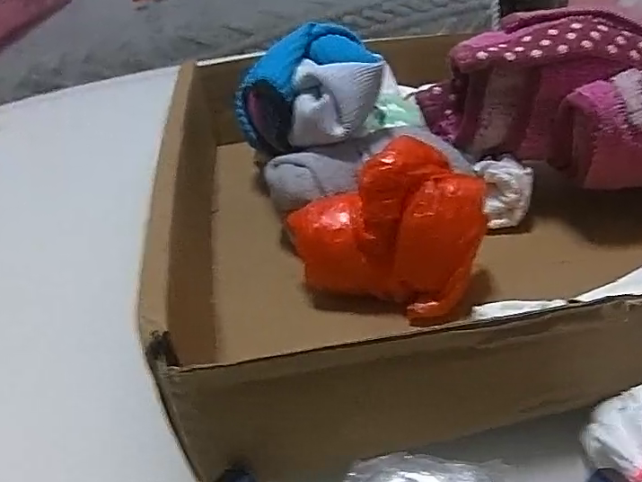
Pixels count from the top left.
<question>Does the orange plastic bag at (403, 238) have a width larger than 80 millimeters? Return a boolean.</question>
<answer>false</answer>
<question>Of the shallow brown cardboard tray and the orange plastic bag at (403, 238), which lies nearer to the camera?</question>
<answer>shallow brown cardboard tray</answer>
